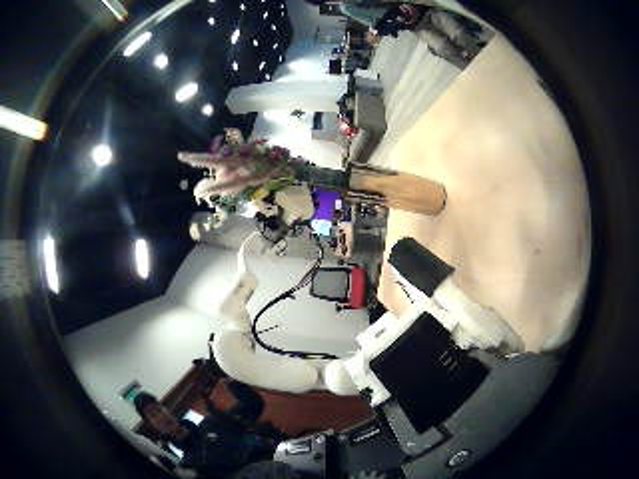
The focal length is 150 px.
how far between point (196, 320) and point (228, 230)
Answer in centimetres. Answer in JSON. -> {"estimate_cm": 166}
how far between point (272, 284) and point (294, 308)
Answer in centimetres. Answer in JSON. -> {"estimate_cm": 55}
how far between point (230, 220) and point (232, 258)
Answer in centimetres. Answer in JSON. -> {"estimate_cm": 74}
Depth-wise, which is further back, point (392, 120) or point (230, 220)? Answer in JSON. -> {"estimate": "point (230, 220)"}
What distance separates point (228, 230) from the camera? Answer in centimetres. Answer in JSON. -> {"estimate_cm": 262}
What is the range offset of point (232, 258) behind point (196, 320)? Answer in centimetres. Answer in JSON. -> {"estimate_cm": 103}
Camera distance of point (272, 284)? Answer in centimetres. Answer in JSON. -> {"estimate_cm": 241}
